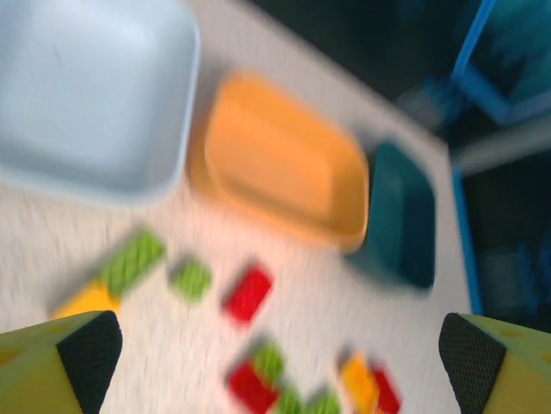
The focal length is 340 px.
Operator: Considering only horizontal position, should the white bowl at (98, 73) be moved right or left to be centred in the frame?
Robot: right
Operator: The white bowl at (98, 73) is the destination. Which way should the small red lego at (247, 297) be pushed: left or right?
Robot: left
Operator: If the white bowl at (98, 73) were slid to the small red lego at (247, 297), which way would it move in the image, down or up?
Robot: down
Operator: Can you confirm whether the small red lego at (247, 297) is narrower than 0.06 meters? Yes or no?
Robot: yes
